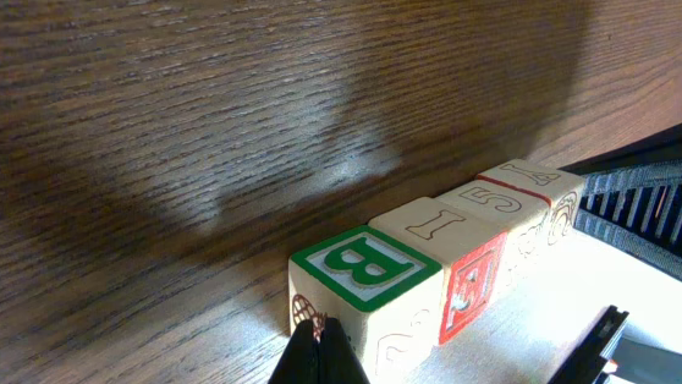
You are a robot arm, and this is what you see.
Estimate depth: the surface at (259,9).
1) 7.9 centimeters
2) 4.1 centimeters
1)
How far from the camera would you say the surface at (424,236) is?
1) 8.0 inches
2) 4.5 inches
2)
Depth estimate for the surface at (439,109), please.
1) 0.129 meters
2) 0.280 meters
1)
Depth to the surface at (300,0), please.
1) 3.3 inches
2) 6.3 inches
1)
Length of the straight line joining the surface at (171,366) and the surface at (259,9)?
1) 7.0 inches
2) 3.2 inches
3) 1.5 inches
2)
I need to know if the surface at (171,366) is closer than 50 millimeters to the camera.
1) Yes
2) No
2)
